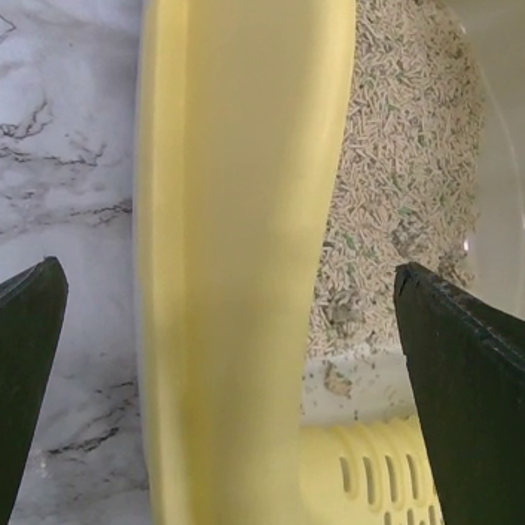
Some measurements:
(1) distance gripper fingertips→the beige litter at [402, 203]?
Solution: around 22.5 centimeters
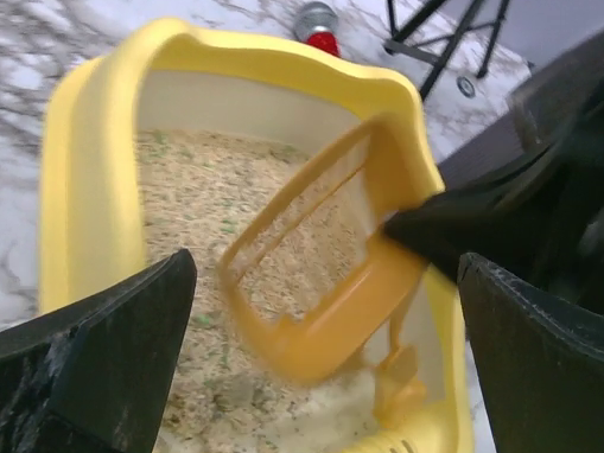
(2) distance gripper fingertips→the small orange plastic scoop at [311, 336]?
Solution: around 8.1 centimeters
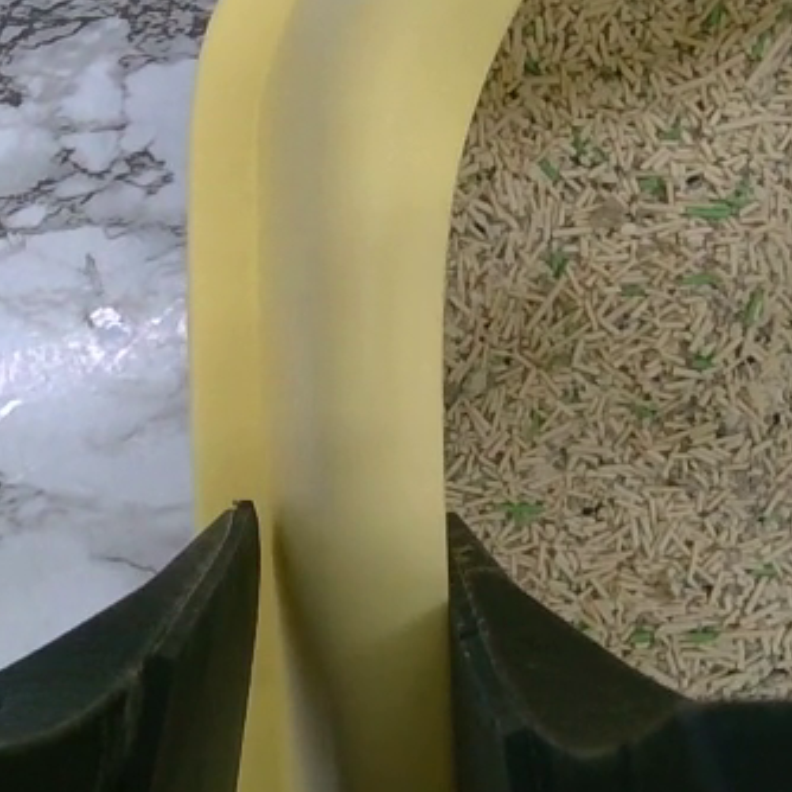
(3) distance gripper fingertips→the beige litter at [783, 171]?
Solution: around 15.4 centimeters
